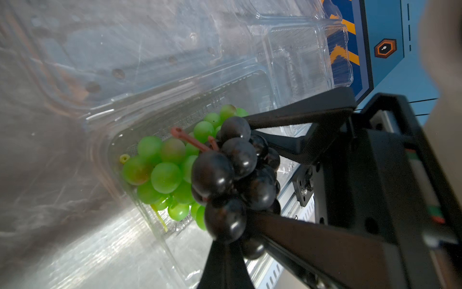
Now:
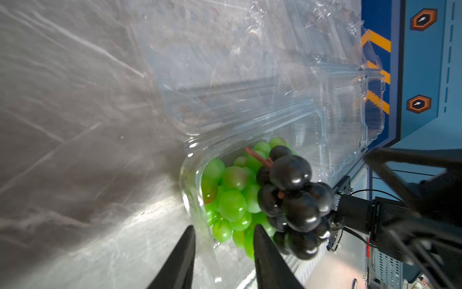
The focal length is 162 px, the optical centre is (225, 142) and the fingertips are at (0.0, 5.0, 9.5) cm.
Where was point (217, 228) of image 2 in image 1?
[171, 209]
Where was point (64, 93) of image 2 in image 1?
out of view
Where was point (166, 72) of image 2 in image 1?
[76, 55]
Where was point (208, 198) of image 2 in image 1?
[138, 177]
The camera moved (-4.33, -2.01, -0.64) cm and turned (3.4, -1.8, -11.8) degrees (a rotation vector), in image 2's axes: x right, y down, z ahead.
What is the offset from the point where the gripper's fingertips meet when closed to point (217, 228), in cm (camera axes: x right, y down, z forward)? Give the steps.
Match in image 1: (171, 209)
Lens distortion: small
Corrected for the turn = (171, 209) rotated by (-3.4, 1.8, 11.8) degrees = (162, 207)
Shift in x = 162 - 217 = -55 px
Pixels from centre = 162 - 225 = -63 px
Depth = (focal length * move right - pixels from centre * move ahead) / shift = (162 * (-4.33) - (-63) * (-0.64)) / (-55) = (-701.46 - 40.32) / (-55) = -741.78 / (-55) = 13.5 cm
Right of the camera ≈ -0.7 cm
Down from the camera ≈ 6.8 cm
From the fingertips = (right, down, depth) - fingertips = (-0.7, 6.8, 13.5) - (0.0, 5.0, 9.5) = (-0.7, 1.8, 4.0) cm
Would the fingertips close on that exact spot? no
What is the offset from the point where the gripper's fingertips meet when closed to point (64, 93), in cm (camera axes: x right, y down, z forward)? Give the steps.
Match in image 1: out of view, so can't triangulate
Depth by eye ≈ 9.5 cm
Right of the camera ≈ -9.5 cm
Down from the camera ≈ -2.7 cm
From the fingertips = (right, down, depth) - fingertips = (-9.5, -2.7, 9.5) - (0.0, 5.0, 9.5) = (-9.5, -7.7, 0.0) cm
Would the fingertips close on that exact spot? no
